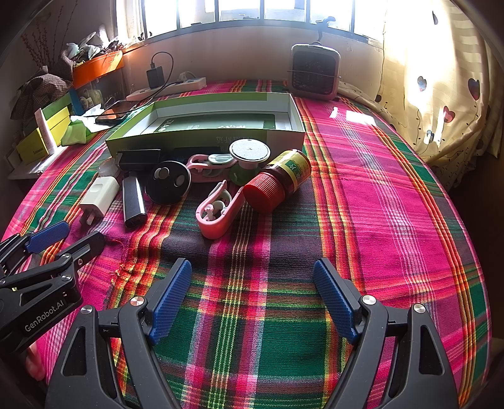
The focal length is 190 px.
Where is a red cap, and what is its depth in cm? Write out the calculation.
Position in the image: (263, 192)
Edge pixels: (250, 205), (277, 180)
Size in pixels = √((277 - 250)² + (205 - 180)²) = 37 px
Real size ≈ 2.8 cm
Depth = focal length · real size / size in pixels = 190 · 2.8 / 37 = 14.4 cm
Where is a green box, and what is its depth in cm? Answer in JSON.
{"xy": [207, 120], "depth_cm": 27.5}
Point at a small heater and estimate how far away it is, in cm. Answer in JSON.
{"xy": [314, 73], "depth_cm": 32.6}
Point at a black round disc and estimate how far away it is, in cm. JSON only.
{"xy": [168, 182], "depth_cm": 15.6}
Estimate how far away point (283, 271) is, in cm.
12.0
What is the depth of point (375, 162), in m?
0.204
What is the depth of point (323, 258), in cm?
10.7
